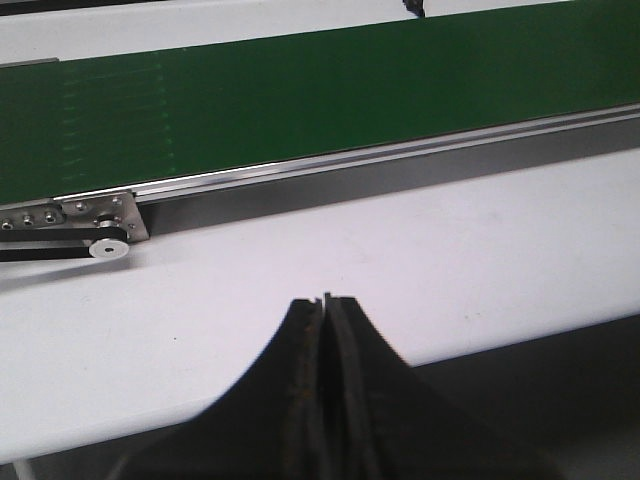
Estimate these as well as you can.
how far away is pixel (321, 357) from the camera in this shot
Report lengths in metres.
0.106
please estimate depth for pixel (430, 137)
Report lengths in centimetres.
40.4
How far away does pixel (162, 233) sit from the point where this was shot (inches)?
16.5
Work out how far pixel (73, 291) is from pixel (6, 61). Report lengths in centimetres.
29.5
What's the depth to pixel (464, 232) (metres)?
0.434
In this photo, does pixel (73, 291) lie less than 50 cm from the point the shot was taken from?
Yes
